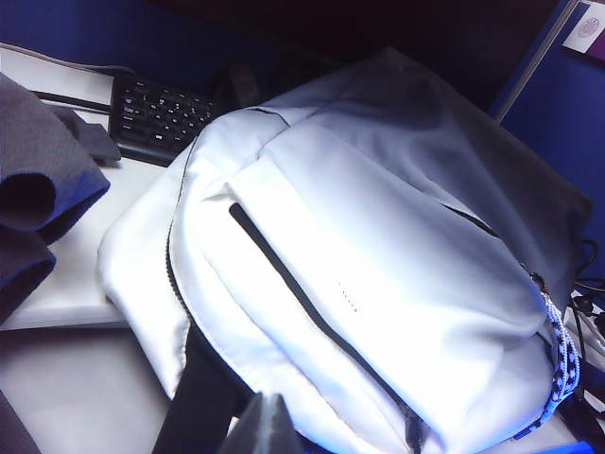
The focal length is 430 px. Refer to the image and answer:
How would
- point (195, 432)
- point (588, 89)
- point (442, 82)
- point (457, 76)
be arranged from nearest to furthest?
1. point (195, 432)
2. point (442, 82)
3. point (457, 76)
4. point (588, 89)

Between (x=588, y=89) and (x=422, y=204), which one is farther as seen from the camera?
(x=588, y=89)

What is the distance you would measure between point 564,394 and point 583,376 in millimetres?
83

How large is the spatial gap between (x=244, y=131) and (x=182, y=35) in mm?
278

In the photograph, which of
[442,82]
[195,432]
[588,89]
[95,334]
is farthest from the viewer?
[588,89]

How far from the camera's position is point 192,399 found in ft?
0.84

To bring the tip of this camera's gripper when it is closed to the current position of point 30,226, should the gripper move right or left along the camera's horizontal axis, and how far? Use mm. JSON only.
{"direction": "left", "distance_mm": 127}

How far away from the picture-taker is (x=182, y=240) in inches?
10.81

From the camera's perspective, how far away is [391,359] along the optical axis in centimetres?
28.4

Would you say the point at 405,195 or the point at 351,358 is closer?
the point at 351,358

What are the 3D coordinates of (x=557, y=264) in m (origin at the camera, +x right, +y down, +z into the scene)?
(0.232, 0.034, 0.407)

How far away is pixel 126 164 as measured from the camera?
421 mm

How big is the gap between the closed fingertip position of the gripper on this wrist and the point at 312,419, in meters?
0.19

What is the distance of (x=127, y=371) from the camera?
30.8cm

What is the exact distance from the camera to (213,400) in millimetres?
262

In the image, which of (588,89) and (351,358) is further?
(588,89)

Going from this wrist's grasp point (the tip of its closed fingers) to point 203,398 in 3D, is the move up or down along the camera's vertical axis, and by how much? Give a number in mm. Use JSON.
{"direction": "down", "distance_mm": 65}

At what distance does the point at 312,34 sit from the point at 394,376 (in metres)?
0.43

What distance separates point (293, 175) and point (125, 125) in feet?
0.68

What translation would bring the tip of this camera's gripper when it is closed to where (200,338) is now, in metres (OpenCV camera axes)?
(-0.059, 0.031, 0.173)

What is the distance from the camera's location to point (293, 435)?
0.08 m

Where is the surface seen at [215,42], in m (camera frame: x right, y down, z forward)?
(-0.132, -0.257, 0.596)

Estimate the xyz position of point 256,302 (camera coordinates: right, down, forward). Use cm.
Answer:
(-3.4, 4.6, 26.7)

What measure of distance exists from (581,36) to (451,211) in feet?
2.19

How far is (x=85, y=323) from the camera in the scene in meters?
0.31

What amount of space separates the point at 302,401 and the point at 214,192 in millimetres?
148

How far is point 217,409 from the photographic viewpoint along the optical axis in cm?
25.9
